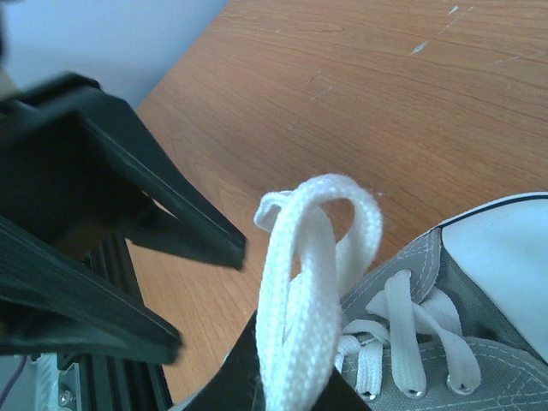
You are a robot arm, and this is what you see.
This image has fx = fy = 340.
For this image, determine the depth of the point at (384, 106). Use millimetres. Leave out the unit.
254
Could you tell me how far apart the point at (294, 217) and the point at (39, 68) really are (millimetres)? Leave out the unit.
635
How far from the camera would you say the point at (75, 312) is (millimetres)? Leave out the unit.
94
Is the point at (271, 107) nearer to the camera than the point at (294, 217), or the other way round?
point at (294, 217)
Let me check the distance from the point at (384, 106) to the point at (271, 107). Use millimetres. Leave out the unit.
125
